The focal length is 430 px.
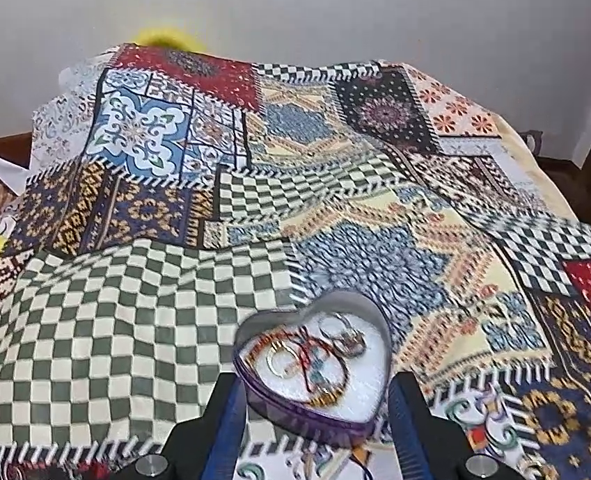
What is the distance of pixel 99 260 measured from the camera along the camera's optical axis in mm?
326

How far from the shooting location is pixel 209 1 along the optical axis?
1.175 meters

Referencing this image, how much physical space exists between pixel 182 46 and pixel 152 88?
82.9 centimetres

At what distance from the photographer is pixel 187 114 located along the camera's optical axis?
527 millimetres

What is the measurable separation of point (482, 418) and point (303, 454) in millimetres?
106

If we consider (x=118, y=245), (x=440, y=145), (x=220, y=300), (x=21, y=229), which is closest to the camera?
(x=220, y=300)

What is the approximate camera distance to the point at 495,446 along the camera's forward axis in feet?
0.651

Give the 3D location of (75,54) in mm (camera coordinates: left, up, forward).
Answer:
(707, 607, 1155)

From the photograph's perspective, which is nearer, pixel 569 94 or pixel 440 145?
pixel 440 145

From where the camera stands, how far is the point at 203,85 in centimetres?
62.4

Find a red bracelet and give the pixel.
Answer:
[317, 368]

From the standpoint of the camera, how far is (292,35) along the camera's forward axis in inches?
51.94

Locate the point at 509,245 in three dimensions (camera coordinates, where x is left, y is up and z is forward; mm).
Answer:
(-186, -2, 342)

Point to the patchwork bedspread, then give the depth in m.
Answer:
(108, 330), 0.261 m

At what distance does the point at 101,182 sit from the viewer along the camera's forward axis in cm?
40.7

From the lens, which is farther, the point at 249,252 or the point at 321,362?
the point at 249,252

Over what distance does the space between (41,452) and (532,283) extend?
379mm

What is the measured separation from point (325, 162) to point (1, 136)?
1.304m

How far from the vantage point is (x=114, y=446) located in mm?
210
